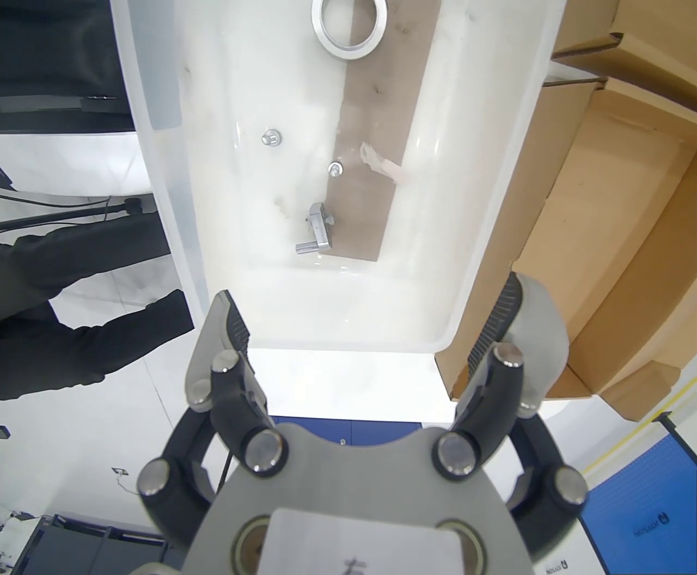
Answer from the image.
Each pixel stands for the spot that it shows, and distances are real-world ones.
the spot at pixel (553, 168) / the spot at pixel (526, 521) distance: 20.4 centimeters.
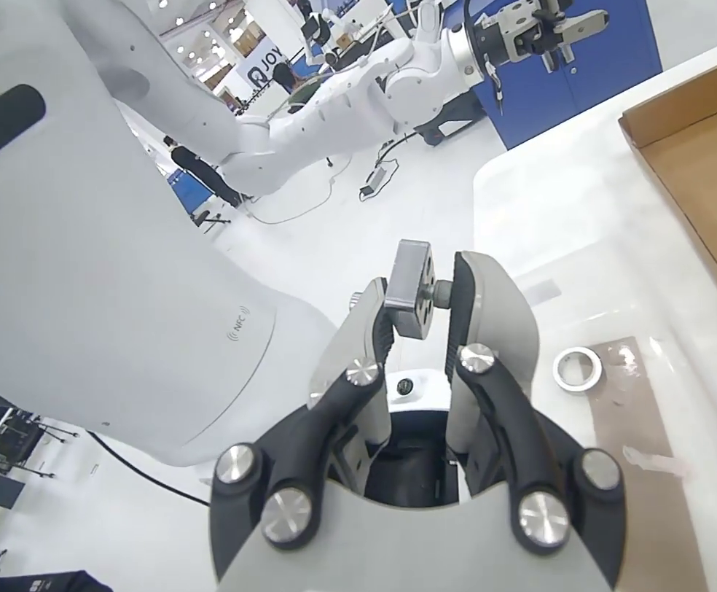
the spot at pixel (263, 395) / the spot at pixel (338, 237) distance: 230.2 centimeters.
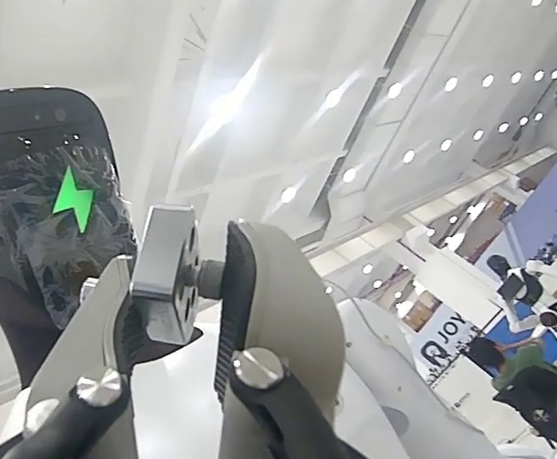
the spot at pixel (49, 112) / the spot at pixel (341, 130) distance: 537.0 centimeters.
